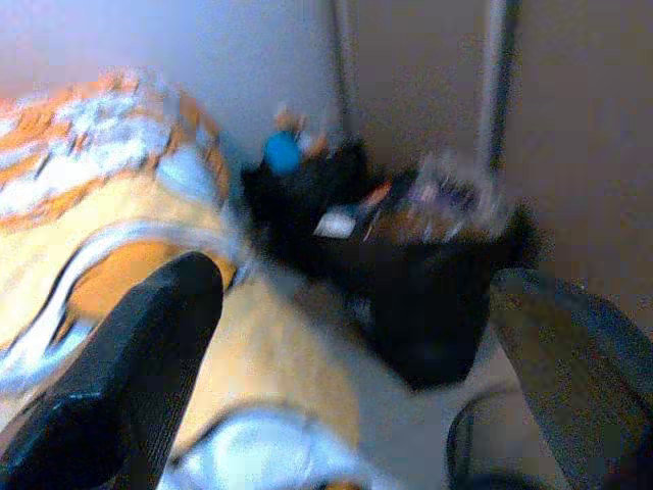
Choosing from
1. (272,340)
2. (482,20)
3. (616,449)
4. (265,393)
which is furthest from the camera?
(482,20)

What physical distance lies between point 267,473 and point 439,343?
0.723 meters

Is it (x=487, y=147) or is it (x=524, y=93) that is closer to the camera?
(x=524, y=93)

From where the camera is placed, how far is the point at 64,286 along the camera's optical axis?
0.341 metres

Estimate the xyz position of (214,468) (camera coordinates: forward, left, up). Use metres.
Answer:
(0.233, 0.062, -0.127)

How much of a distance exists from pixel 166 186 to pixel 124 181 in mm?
50

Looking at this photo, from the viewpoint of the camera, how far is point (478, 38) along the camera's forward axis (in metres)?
0.852

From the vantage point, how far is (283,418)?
0.890 feet

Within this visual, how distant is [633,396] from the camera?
6.0 centimetres

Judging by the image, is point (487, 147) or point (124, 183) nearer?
point (124, 183)

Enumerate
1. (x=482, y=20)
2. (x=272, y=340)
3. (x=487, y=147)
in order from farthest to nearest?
(x=487, y=147) > (x=482, y=20) > (x=272, y=340)

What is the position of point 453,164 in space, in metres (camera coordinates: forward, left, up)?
(0.903, -0.279, 0.166)

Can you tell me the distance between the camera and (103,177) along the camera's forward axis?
524 mm

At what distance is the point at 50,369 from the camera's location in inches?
10.81

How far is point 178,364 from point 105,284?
30.0 centimetres

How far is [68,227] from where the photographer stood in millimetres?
422

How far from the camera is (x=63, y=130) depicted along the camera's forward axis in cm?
74.0

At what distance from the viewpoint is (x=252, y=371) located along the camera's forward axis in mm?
292

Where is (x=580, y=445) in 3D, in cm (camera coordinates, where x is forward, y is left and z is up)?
(7.3, -4.5, -3.6)

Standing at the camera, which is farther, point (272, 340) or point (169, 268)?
point (272, 340)

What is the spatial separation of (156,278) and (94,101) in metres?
0.988

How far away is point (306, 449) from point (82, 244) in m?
0.281

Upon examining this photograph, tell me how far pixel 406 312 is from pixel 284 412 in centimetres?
64.0
